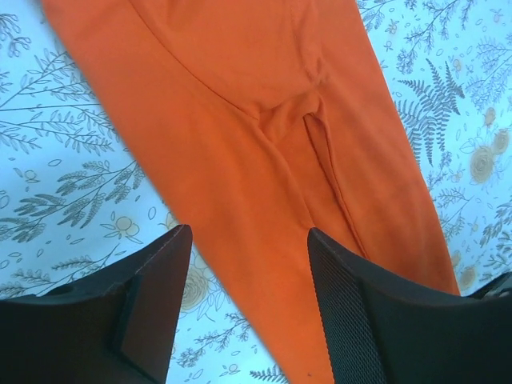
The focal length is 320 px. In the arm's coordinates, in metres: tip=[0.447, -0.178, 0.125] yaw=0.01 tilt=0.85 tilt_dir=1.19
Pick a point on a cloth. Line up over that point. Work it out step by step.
Cloth: at (260, 107)
Where the gripper would land: (196, 204)
Gap right in the picture ≈ 0.049 m
Gap up in the picture ≈ 0.075 m
Picture right, in the arm's axes = (cos(yaw), sin(yaw)) = (cos(0.01), sin(0.01)) = (1.000, 0.010)
Picture up, in the arm's axes = (-sin(yaw), cos(yaw)) = (-0.010, 1.000)
Move = gap right × picture right + gap up × picture up = 0.049 × (1.000, 0.010) + 0.075 × (-0.010, 1.000) = (0.048, 0.075) m
New position = tip + move = (0.447, -0.178) + (0.048, 0.075) = (0.495, -0.103) m
Distance to move = √(0.048² + 0.075²) = 0.089 m
Lined up already (within 0.02 m)? 0.089 ≥ 0.02, so no
